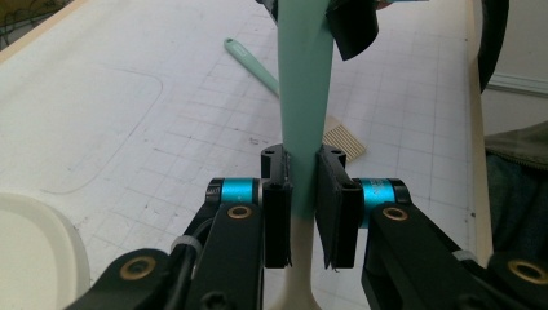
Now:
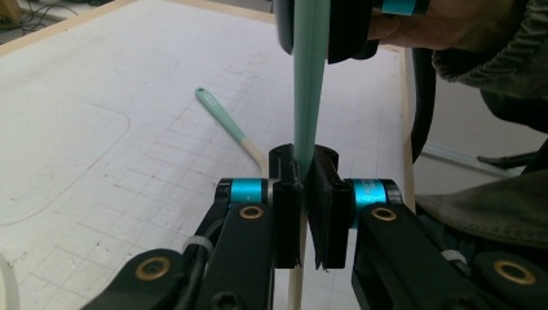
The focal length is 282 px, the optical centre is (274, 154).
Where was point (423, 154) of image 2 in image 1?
[490, 85]
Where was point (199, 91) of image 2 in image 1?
[228, 42]
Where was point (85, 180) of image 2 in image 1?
[128, 146]
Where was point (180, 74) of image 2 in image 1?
[206, 26]
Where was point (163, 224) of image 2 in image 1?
[204, 184]
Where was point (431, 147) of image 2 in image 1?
[500, 78]
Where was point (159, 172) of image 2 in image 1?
[196, 132]
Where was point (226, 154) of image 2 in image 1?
[262, 106]
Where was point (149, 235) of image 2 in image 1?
[192, 196]
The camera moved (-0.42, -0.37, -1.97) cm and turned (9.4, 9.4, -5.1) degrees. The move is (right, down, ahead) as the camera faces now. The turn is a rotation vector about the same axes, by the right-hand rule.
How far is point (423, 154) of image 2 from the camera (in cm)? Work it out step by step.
Same point in image 1: (490, 85)
Lens distortion: small
With the camera's turn undone = (490, 85) rotated by (-9.4, -9.4, 5.1) degrees = (424, 152)
Shift in y = 152 - 154 = -2 px, too small to triangulate
Depth by eye ~ 129.3 cm
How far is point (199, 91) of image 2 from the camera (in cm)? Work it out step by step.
Same point in image 1: (228, 42)
Lens distortion: small
With the camera's turn undone = (228, 42) rotated by (-9.4, -9.4, 5.1) degrees = (191, 84)
Shift in x = 191 - 199 = -8 px, too small to triangulate
Depth by eye ~ 33.6 cm
